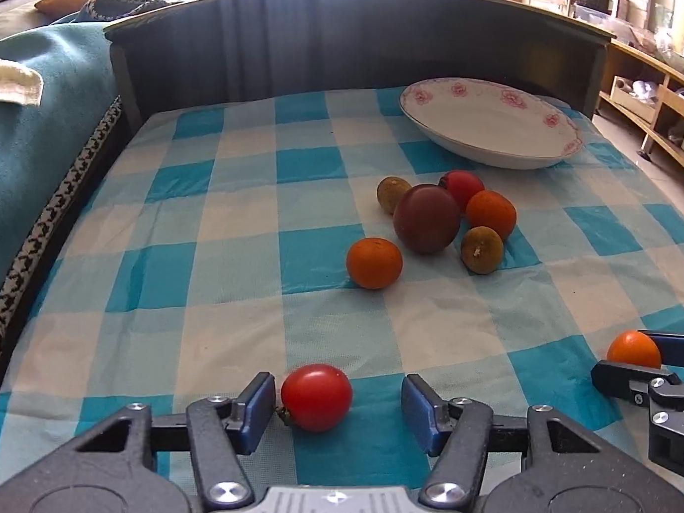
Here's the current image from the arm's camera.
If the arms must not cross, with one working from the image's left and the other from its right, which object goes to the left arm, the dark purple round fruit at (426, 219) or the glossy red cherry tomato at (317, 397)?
the glossy red cherry tomato
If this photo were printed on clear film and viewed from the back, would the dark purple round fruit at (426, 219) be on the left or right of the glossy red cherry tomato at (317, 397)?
left
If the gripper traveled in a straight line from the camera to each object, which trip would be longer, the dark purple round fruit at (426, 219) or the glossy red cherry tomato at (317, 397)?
the dark purple round fruit
